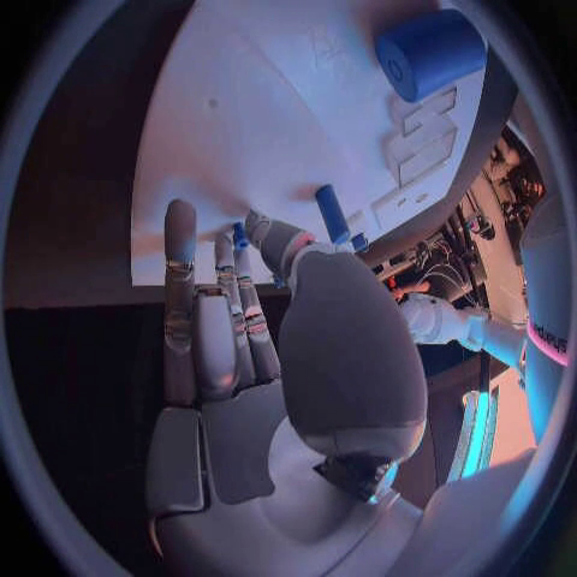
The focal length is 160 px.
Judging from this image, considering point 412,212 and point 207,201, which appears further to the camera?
point 412,212

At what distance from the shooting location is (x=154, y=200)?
0.272 feet

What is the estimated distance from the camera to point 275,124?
76 mm

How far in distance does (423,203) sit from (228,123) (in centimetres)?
32.8

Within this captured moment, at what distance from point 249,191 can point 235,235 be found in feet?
0.098

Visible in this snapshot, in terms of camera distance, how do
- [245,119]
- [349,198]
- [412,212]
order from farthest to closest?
[412,212]
[349,198]
[245,119]

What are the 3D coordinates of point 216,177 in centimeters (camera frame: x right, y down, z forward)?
(-4.5, -5.8, 9.3)

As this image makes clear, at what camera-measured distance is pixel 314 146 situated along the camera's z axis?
0.096 meters

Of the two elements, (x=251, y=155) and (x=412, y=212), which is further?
(x=412, y=212)

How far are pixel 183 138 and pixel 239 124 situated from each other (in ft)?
0.103

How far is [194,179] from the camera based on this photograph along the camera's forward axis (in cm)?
8.6

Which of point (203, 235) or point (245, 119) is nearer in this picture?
point (245, 119)

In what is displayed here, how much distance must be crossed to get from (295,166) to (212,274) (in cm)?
16.0

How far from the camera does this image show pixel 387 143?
10.3 cm

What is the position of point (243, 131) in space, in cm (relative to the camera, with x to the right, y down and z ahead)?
(-2.4, -7.0, 7.4)

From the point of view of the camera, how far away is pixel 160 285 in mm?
184

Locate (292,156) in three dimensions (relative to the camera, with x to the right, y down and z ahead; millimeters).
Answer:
(5, -73, 100)

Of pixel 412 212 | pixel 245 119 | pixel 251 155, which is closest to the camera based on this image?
pixel 245 119

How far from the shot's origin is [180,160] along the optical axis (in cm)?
7.1

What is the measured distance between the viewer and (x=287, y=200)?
0.139 m

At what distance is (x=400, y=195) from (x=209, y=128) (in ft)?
0.714

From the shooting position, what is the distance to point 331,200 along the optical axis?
11.7 centimetres

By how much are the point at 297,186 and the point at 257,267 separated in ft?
0.443
